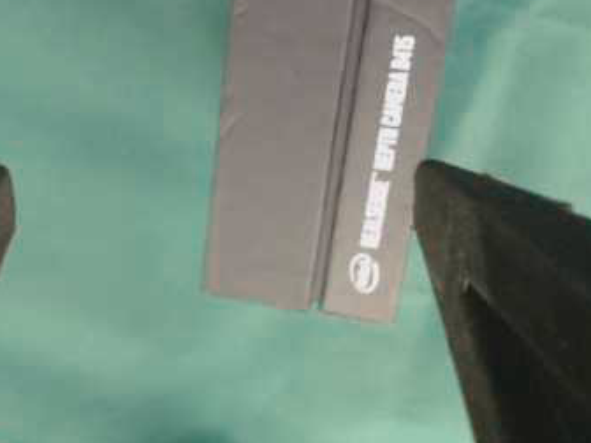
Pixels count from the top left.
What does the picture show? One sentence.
A grey cardboard package with white printing lies on a teal surface, with dark gripper fingers at the edges.
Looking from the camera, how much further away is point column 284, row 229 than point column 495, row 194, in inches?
With point column 495, row 194 set to zero depth, point column 284, row 229 sits at 6.8 inches.
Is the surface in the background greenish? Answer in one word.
Yes
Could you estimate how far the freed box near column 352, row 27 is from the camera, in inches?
Looking through the camera, the freed box near column 352, row 27 is about 11.1 inches away.
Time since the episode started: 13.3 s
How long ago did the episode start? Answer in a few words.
13.3 seconds ago
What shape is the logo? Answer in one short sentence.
The logo is oval.
